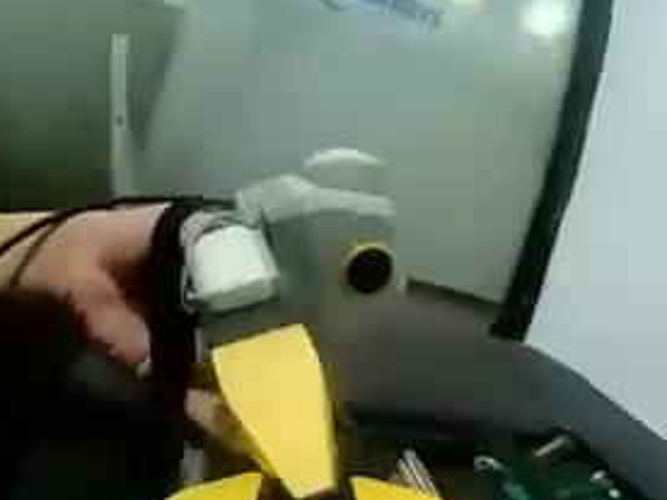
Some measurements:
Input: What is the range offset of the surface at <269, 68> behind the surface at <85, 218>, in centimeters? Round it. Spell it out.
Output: fifty-eight centimetres
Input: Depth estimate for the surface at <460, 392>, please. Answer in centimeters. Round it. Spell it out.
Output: fifty-five centimetres
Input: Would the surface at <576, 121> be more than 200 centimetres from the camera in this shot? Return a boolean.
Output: false
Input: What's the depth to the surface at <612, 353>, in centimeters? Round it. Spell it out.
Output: seventy-two centimetres
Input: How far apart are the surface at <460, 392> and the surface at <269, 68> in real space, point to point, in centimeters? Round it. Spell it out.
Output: sixty centimetres
